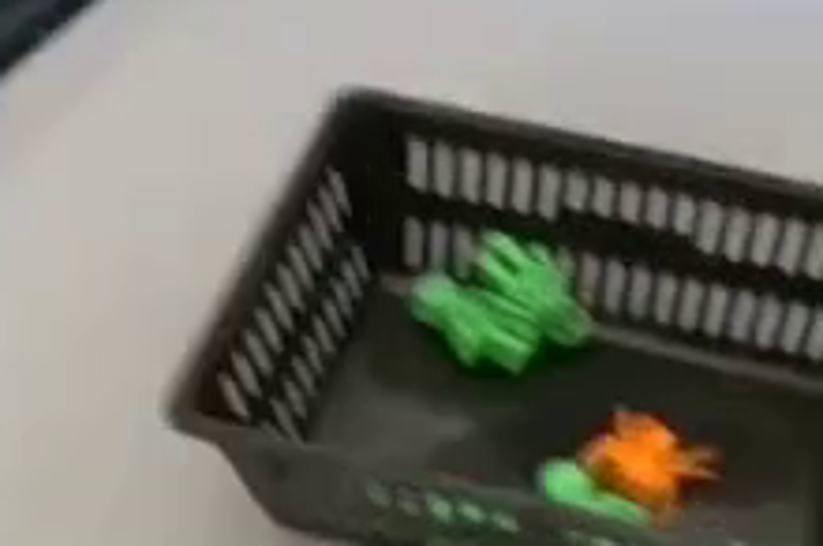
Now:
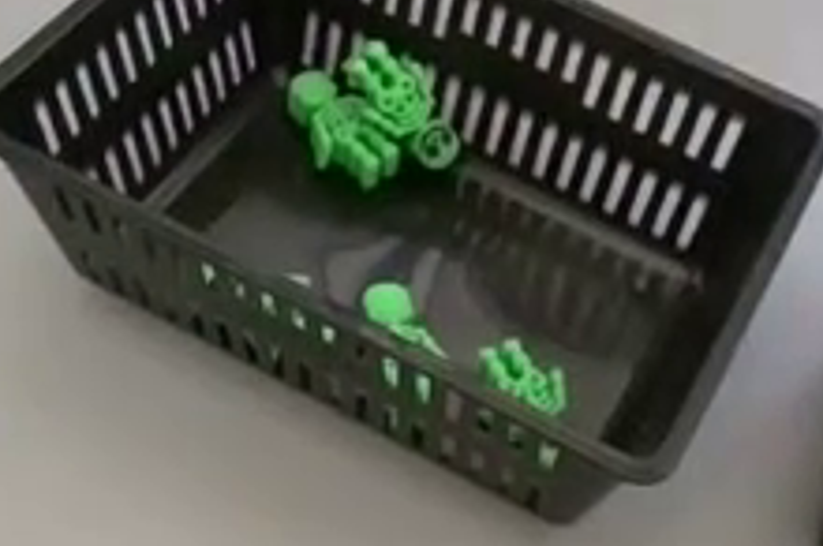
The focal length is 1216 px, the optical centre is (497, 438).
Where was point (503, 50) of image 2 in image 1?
[614, 217]
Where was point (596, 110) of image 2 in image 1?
[714, 254]
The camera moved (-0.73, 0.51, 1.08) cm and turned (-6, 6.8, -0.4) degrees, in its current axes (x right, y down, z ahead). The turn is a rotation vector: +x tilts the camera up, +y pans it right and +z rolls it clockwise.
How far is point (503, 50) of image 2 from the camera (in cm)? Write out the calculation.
Match in image 1: (614, 217)
Lens distortion: small
Corrected for the turn = (614, 217) rotated by (6, -6.8, 0.4) degrees = (472, 84)
Disparity in y = 84 - 50 = 34 px
Pixels from centre = 84 - 438 = -354 px
Depth = (focal length * move down - pixels from centre * move ahead) / disparity = (1216 * 0.51 - (-354) * 1.08) / 34 = (620.16 - (-382.32)) / 34 = 1002.48 / 34 = 29.5 cm
